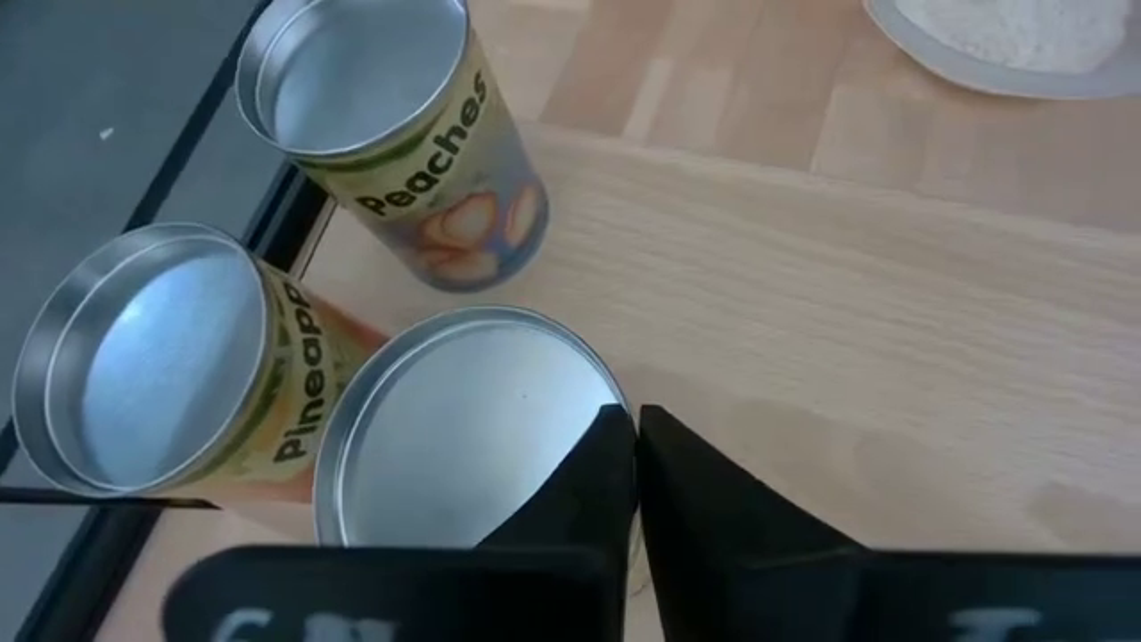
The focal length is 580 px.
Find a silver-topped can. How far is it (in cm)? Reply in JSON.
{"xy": [369, 97], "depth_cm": 15.5}
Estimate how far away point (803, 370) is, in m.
0.204
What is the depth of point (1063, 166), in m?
0.254
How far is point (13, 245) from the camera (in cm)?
153.5
